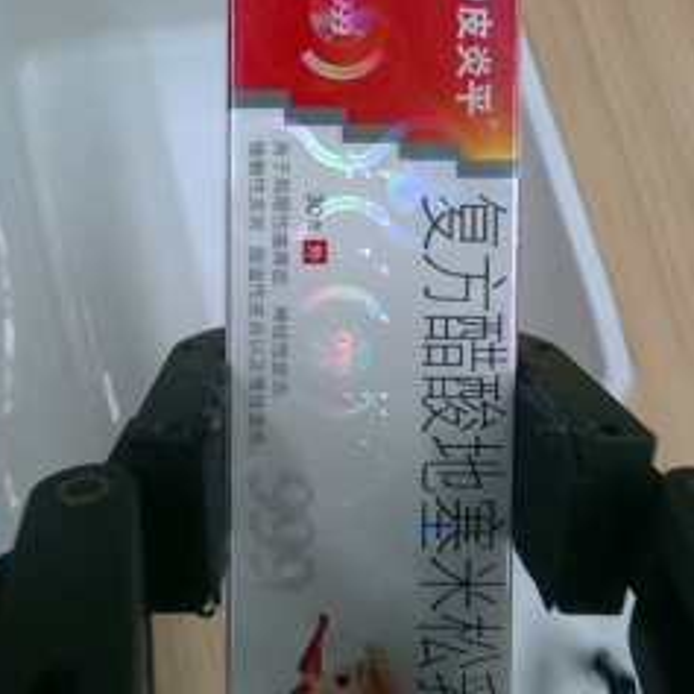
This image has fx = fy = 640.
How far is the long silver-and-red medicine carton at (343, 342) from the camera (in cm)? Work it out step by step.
Real size: about 4.0 cm
Edge pixels: (229, 342), (516, 342)
Size in pixels = 516 - 229 = 287 px
Distance = focal length * real size / size in pixels = 640 * 4.0 / 287 = 8.9 cm
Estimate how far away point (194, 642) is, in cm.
26.9
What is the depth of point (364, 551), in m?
0.088
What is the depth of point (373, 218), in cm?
8.9
